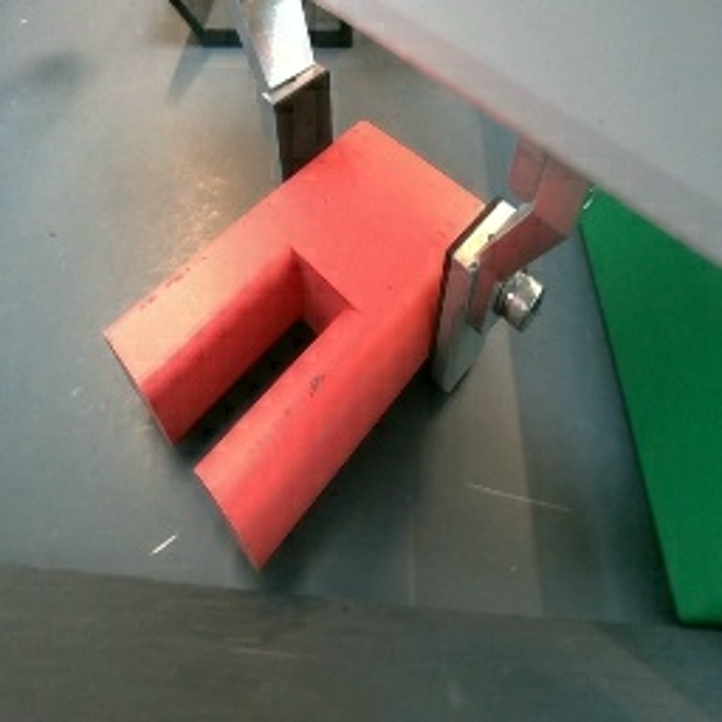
estimated depth of the point at (x=492, y=455): 12.8 cm
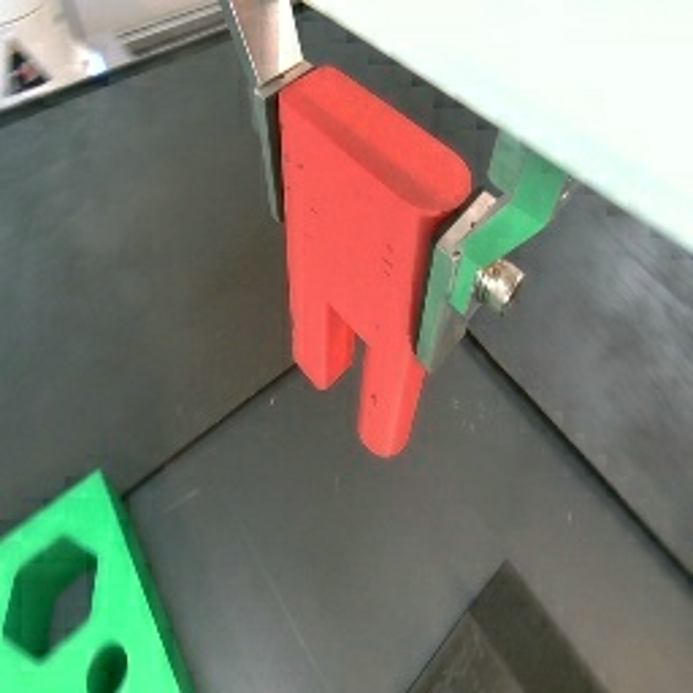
estimated depth of the point at (x=144, y=142): 31.2 cm
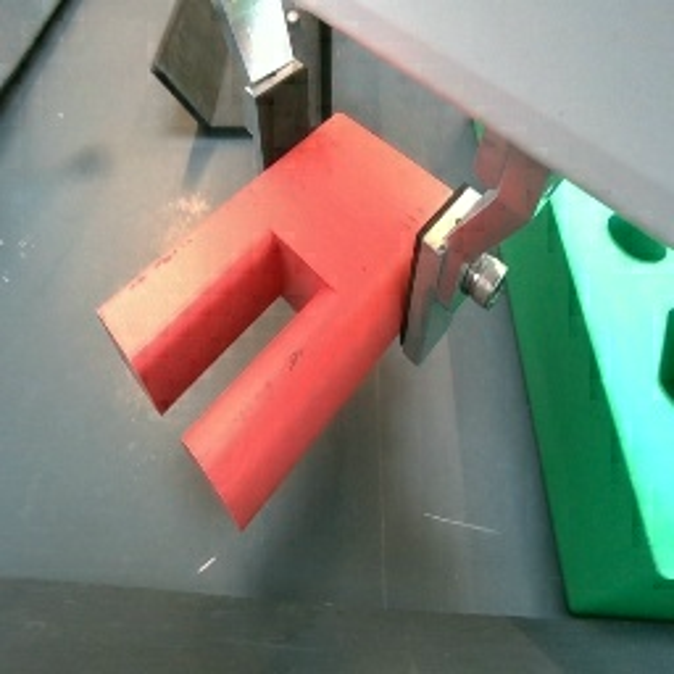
estimated depth of the point at (x=606, y=638): 12.9 cm
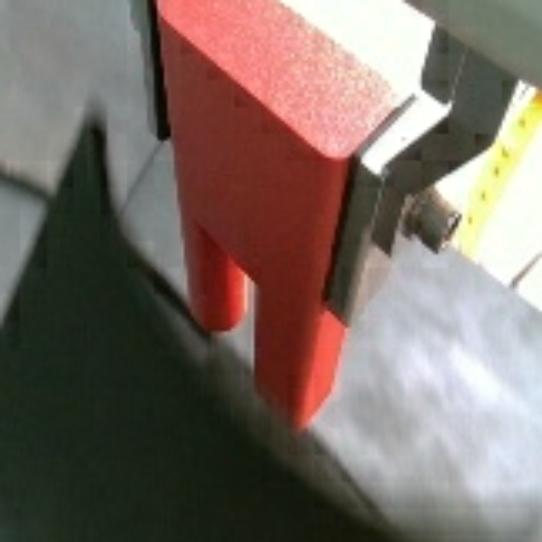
estimated depth of the point at (x=352, y=71): 11.9 cm
